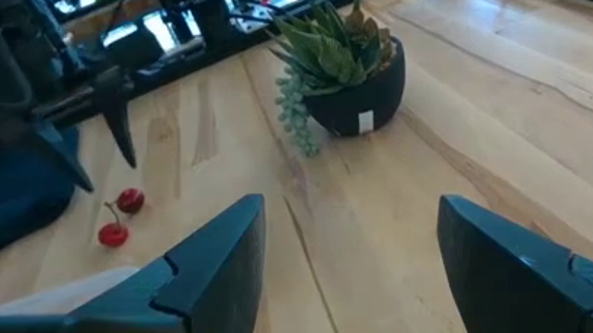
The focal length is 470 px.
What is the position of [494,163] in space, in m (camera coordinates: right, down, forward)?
(0.140, -0.002, 0.324)

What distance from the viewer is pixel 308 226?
1.125ft

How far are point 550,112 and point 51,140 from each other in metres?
0.397

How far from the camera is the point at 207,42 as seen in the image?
0.713m

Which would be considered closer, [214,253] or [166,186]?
[214,253]

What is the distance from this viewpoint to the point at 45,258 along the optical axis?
0.443 metres

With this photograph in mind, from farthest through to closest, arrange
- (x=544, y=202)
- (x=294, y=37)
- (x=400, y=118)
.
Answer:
(x=400, y=118) → (x=294, y=37) → (x=544, y=202)

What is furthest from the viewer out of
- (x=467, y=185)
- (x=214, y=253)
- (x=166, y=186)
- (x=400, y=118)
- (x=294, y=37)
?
(x=166, y=186)

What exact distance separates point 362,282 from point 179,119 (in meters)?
0.379

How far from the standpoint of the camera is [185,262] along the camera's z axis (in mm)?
73

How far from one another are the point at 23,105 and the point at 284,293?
0.254 meters

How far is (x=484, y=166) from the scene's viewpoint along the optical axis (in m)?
0.325

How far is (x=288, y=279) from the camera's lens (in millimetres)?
309

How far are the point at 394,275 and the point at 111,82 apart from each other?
0.910ft

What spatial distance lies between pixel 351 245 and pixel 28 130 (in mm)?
275

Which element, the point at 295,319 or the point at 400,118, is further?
the point at 400,118

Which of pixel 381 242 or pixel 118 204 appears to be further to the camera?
pixel 118 204

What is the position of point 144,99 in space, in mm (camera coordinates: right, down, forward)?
(-223, -99, 700)

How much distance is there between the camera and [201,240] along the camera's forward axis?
3.20 inches

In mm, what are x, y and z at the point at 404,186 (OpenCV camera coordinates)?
(79, 15, 340)

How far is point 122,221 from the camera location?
0.445 metres

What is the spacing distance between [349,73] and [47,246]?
327 millimetres

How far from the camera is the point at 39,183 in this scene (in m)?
0.555
